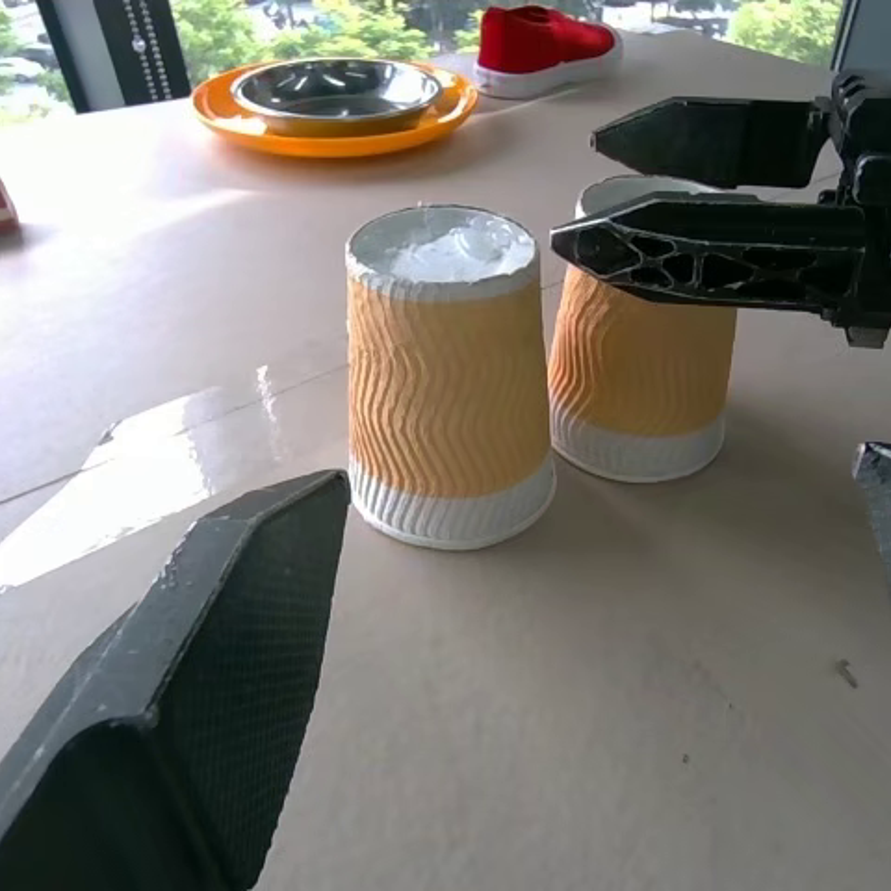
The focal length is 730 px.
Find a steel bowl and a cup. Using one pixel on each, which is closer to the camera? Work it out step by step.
Steel bowl: at (309, 97), depth: about 56.8 cm
Cup: at (450, 413), depth: about 22.0 cm
Comparison: 22.0 < 56.8
Closer to the camera: cup
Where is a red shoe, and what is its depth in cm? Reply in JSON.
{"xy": [535, 51], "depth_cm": 61.0}
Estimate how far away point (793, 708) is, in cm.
21.0
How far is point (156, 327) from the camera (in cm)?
35.1
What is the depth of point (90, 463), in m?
0.275
